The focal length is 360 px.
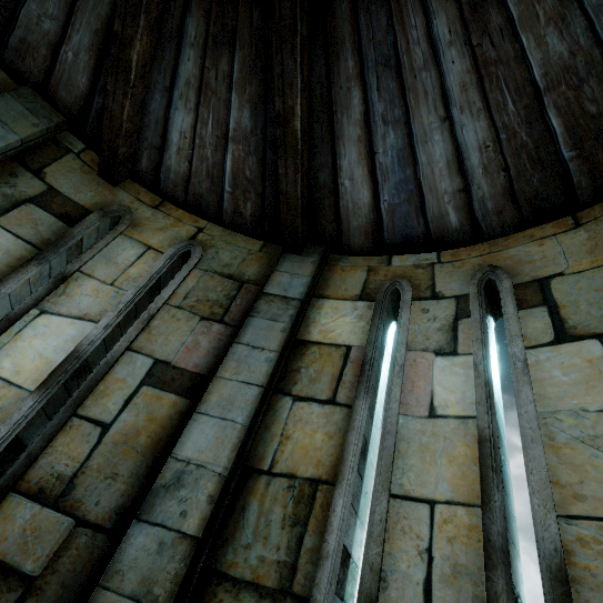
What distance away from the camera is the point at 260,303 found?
12.3ft

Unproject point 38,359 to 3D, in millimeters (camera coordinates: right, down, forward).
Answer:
(-2216, 487, 3072)

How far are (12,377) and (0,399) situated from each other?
0.19 meters

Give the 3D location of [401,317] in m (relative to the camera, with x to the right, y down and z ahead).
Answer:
(0.98, 0.15, 3.43)

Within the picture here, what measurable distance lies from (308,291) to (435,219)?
1.58 m

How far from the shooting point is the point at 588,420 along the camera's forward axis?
6.82ft

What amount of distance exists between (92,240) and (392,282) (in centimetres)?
346

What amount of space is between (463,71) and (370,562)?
3598 millimetres

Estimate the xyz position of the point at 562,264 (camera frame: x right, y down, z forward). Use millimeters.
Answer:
(2256, -316, 2997)

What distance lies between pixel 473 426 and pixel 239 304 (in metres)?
2.51

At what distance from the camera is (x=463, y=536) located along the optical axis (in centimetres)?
199

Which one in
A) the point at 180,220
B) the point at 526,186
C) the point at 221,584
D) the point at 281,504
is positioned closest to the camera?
the point at 221,584

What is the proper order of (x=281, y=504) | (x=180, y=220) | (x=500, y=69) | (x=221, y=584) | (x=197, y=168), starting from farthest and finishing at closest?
(x=180, y=220), (x=197, y=168), (x=500, y=69), (x=281, y=504), (x=221, y=584)

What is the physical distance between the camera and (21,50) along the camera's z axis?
3.90 metres

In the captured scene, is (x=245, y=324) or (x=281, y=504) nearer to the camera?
(x=281, y=504)

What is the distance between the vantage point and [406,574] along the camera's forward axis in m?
1.97

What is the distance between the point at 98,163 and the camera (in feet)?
14.1

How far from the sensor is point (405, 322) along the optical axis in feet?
10.9

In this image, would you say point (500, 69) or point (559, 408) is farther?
point (500, 69)

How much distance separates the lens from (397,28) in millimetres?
2804

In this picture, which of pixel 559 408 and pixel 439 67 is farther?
pixel 439 67

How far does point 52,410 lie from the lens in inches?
120

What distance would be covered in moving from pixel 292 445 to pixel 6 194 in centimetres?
378
